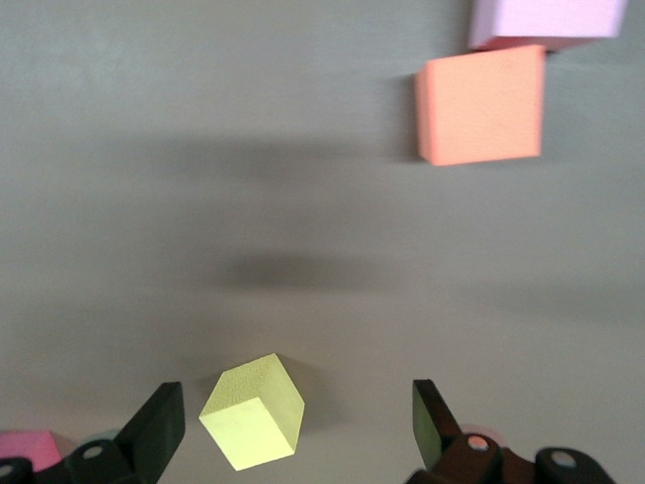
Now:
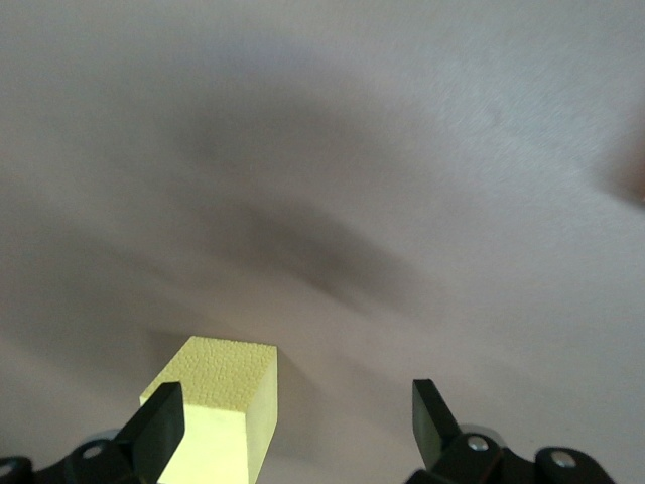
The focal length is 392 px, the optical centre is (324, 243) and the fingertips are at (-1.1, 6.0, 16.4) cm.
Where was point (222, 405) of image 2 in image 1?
[245, 399]
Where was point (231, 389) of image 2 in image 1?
[249, 388]
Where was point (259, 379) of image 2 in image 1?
[265, 375]
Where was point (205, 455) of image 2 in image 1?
[252, 436]
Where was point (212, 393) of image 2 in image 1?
[238, 396]
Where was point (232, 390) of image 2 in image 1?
[250, 389]
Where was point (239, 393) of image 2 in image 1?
[254, 388]
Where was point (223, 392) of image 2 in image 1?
[245, 392]
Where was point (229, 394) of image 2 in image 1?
[248, 392]
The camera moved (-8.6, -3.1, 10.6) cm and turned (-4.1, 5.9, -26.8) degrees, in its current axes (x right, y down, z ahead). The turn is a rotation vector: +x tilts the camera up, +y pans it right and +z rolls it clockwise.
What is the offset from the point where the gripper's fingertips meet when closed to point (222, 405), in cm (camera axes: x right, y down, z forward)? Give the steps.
Same point in image 1: (245, 399)
Lens distortion: small
With the camera's turn undone = (245, 399) rotated by (4.1, -5.9, 26.8) degrees = (149, 311)
Shift in y = 311 - 405 = -94 px
Pixels from centre = 311 - 243 = 68 px
Depth = (focal length * move down - pixels from centre * move ahead) / shift = (392 * (-3.1) - 68 * 10.6) / (-94) = (-1215.2 - 720.8) / (-94) = -1936 / (-94) = 20.6 cm
Right of the camera = (x - centre x) * depth / focal length = (222 - 324) * 20.6 / 392 = -5.4 cm
Down from the camera = (y - centre y) * depth / focal length = (405 - 243) * 20.6 / 392 = 8.5 cm
Offset = (right, down, depth) - fingertips = (-5.4, 8.5, 20.6) - (-1.1, 6.0, 16.4) = (-4.3, 2.5, 4.2) cm
Would the fingertips close on that exact spot? no
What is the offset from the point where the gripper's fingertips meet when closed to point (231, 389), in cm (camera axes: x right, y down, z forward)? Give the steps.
Same point in image 1: (249, 388)
Lens distortion: small
With the camera's turn undone = (249, 388) rotated by (4.1, -5.9, 26.8) degrees = (157, 303)
Shift in y = 303 - 389 = -86 px
Pixels from centre = 303 - 243 = 60 px
Depth = (focal length * move down - pixels from centre * move ahead) / shift = (392 * (-3.1) - 60 * 10.6) / (-86) = (-1215.2 - 636) / (-86) = -1851.2 / (-86) = 21.5 cm
Right of the camera = (x - centre x) * depth / focal length = (231 - 324) * 21.5 / 392 = -5.1 cm
Down from the camera = (y - centre y) * depth / focal length = (389 - 243) * 21.5 / 392 = 8.0 cm
Offset = (right, down, depth) - fingertips = (-5.1, 8.0, 21.5) - (-1.1, 6.0, 16.4) = (-4.0, 2.0, 5.1) cm
Would the fingertips close on that exact spot? no
